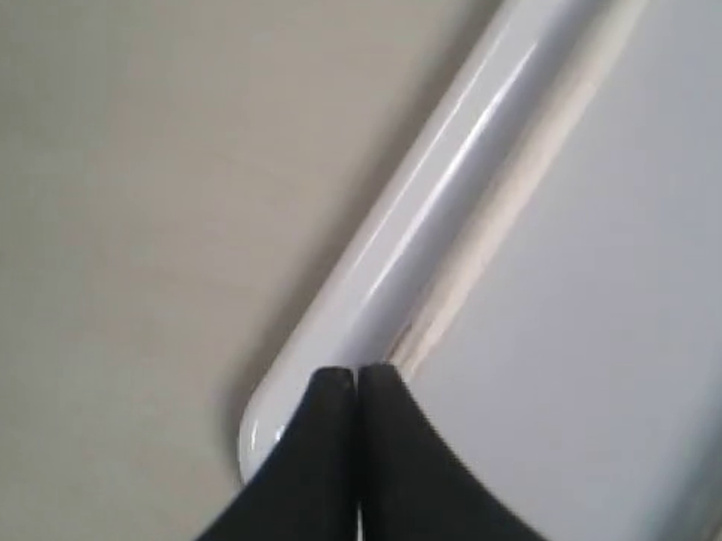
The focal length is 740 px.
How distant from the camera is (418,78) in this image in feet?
0.912

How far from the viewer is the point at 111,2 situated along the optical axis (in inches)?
12.74

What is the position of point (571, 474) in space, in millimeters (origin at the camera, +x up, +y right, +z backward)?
(-67, 70, -255)

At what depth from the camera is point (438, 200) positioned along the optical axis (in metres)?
0.271

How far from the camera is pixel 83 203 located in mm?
323

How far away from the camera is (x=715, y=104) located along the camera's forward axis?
0.801 feet

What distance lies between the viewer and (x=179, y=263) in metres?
0.306

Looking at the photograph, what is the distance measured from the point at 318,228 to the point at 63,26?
0.159m

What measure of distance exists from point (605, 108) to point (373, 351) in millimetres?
119

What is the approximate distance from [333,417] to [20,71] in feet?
1.001

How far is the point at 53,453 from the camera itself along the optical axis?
32.0cm

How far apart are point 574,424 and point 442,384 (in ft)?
0.150

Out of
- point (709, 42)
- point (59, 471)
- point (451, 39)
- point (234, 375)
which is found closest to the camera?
point (709, 42)

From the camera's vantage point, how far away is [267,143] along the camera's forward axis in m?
0.297

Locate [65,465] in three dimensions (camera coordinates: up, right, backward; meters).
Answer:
(-0.082, -0.125, -0.318)

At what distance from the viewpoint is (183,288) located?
30.5cm

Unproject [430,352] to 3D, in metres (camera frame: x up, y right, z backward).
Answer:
(-0.030, 0.025, -0.271)

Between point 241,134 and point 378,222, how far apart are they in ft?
0.239

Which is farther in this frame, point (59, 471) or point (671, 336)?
point (59, 471)

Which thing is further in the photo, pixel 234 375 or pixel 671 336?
pixel 234 375

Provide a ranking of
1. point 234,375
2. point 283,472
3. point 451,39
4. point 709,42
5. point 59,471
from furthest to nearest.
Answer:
1. point 59,471
2. point 234,375
3. point 451,39
4. point 709,42
5. point 283,472

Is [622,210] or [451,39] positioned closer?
[622,210]

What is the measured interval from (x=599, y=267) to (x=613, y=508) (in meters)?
0.078
